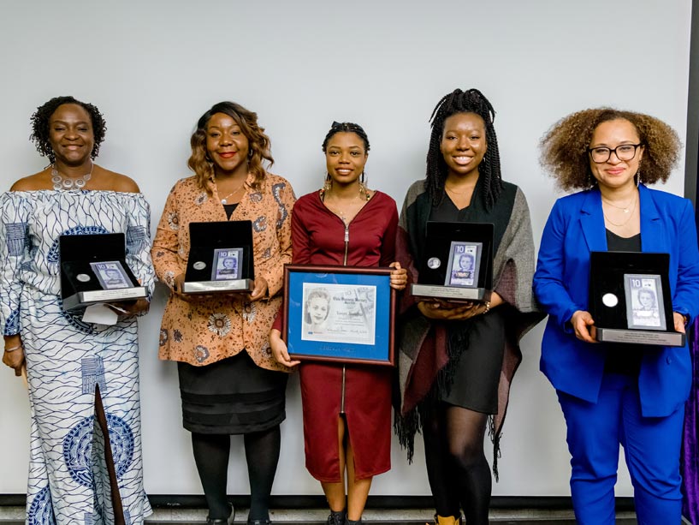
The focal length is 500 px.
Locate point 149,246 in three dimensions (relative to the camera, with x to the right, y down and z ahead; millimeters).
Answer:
(-851, -69, 2122)

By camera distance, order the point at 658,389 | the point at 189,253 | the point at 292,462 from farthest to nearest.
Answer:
1. the point at 292,462
2. the point at 189,253
3. the point at 658,389

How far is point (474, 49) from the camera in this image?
2.43m

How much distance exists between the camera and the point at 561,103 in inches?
95.8

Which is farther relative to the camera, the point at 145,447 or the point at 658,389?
the point at 145,447

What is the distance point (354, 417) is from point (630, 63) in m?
2.11

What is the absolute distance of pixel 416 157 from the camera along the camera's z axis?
8.09 ft

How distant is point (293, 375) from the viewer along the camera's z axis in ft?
8.23

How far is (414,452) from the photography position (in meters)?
2.54

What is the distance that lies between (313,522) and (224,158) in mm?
1821

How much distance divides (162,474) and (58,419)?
79cm

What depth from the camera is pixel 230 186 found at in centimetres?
211

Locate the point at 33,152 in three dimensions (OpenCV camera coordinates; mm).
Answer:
(-1570, -545, 2484)

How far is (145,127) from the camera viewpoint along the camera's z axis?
247 cm

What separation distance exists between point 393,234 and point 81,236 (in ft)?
3.91

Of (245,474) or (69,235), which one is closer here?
(69,235)

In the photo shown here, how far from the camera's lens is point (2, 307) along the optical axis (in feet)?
6.36

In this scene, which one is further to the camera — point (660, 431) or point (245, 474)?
point (245, 474)

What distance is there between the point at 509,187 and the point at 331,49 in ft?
3.85

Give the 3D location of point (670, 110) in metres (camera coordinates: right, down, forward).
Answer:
(1.56, -0.74, 2.43)

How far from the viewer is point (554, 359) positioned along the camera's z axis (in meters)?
1.79

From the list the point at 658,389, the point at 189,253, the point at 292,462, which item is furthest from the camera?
the point at 292,462

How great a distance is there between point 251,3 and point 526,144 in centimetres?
151
